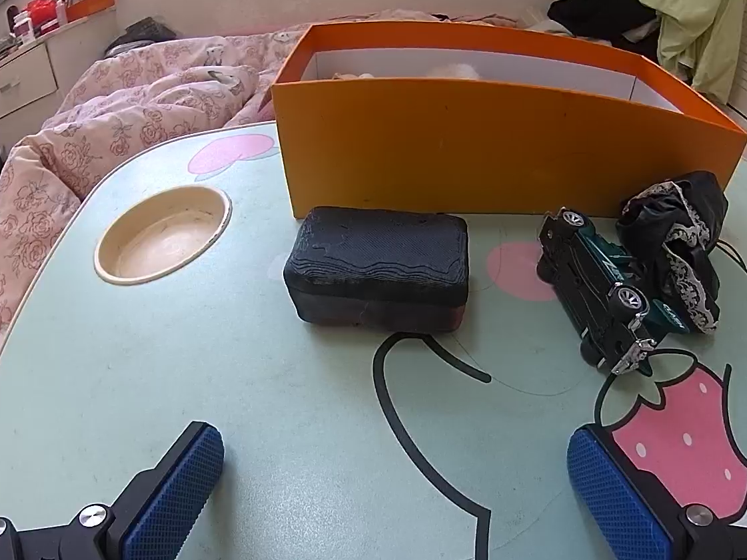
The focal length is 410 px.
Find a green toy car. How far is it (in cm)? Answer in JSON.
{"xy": [603, 287], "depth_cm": 12.3}
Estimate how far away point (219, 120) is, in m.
0.49
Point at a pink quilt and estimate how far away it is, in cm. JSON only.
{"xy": [83, 144], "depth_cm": 35.2}
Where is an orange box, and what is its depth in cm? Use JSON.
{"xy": [503, 144], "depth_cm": 15.6}
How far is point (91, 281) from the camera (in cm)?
15.8
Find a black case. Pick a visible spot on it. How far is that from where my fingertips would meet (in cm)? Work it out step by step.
Where the fingertips would meet: pixel (393, 416), depth ≈ 13.1 cm
Black case: pixel (380, 271), depth ≈ 12.0 cm
Ahead = object depth - fingertip depth = 12.0 - 13.1 = -1.1 cm
Right of the fingertips ≈ -0.4 cm
Down from the fingertips ≈ -4.6 cm
Distance = sqrt(ahead^2 + right^2 + down^2) = sqrt((-1.1)^2 + (-0.4)^2 + (-4.6)^2) = 4.7 cm
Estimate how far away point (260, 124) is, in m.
0.26
